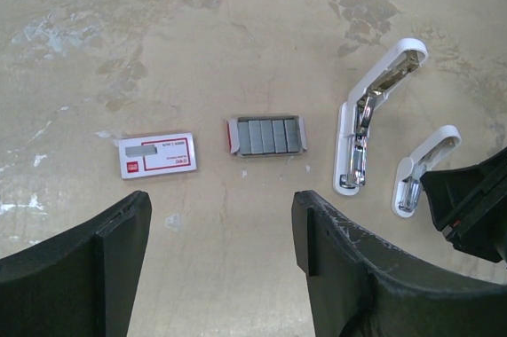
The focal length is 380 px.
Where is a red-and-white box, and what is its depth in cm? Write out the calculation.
Position in the image: (155, 155)
Endpoints: (120, 159), (194, 151)
Size in pixels = √((194 - 120)² + (159 - 151)²) = 74 px
True size ≈ 6.8 cm
Depth = focal length · true size / size in pixels = 380 · 6.8 / 74 = 34.9 cm
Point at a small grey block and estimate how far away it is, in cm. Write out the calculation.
Position in the image: (278, 126)
Endpoints: (277, 119), (281, 153)
Size in pixels = √((281 - 277)² + (153 - 119)²) = 34 px
True size ≈ 3.6 cm
Depth = focal length · true size / size in pixels = 380 · 3.6 / 34 = 40.2 cm
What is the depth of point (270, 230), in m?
0.387
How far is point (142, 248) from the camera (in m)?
0.131
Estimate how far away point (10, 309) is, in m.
0.058
